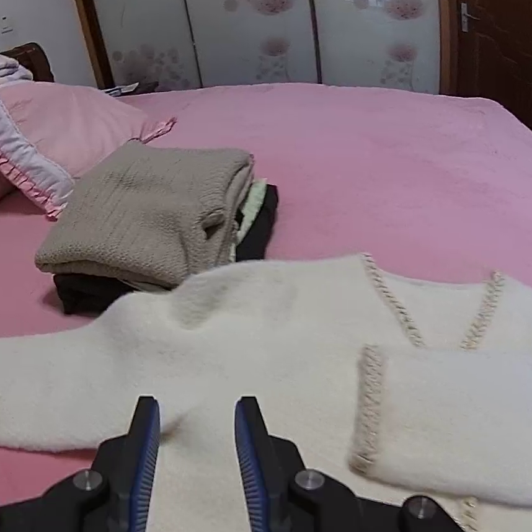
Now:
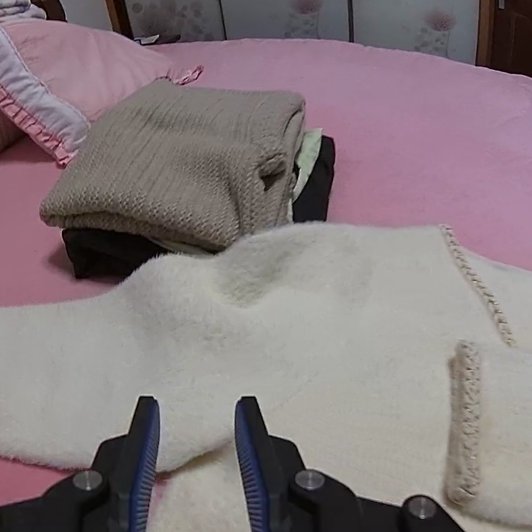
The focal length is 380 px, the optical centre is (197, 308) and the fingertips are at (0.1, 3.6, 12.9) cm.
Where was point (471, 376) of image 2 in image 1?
[372, 372]
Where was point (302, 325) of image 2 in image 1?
[234, 340]
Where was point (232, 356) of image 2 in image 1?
[179, 364]
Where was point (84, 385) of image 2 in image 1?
[73, 392]
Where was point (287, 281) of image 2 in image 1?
[225, 308]
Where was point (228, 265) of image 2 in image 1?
[178, 299]
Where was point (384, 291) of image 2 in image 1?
[304, 311]
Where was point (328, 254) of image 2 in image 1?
[260, 285]
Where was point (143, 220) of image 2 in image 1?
[115, 266]
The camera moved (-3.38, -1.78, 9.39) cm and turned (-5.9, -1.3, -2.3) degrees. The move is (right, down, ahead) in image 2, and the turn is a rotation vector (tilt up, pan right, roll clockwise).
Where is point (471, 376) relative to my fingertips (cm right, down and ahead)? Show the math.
Same point in image 1: (372, 372)
Lens distortion: too large to triangulate
Depth by eye ≈ 22.7 cm
Right of the camera ≈ 20.5 cm
Down from the camera ≈ 5.1 cm
From the fingertips = (right, down, depth) − fingertips = (20.5, 5.1, 22.7) − (0.1, 3.6, 12.9) = (20.4, 1.5, 9.8) cm
Would closing now pinch that exact spot? no
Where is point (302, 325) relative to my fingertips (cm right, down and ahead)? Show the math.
Same point in image 1: (234, 340)
Lens distortion: small
Without the rotation = (234, 340) rotated by (5.9, 1.3, 2.3) degrees = (242, 302)
Parallax in x = 242 − 302 = -60 px
Pixels from centre = 242 − 197 = 45 px
Depth = (focal length × move right − pixels from centre × move ahead) / parallax = (380 × (-3.38) − 45 × 9.39) / (-60) = (-1284.4 − 422.55) / (-60) = -1706.95 / (-60) = 28.4 cm
Right of the camera ≈ 8.0 cm
Down from the camera ≈ 1.3 cm
From the fingertips = (right, down, depth) − fingertips = (8.0, 1.3, 28.4) − (0.1, 3.6, 12.9) = (7.9, -2.3, 15.5) cm
Would closing now pinch that exact spot? no
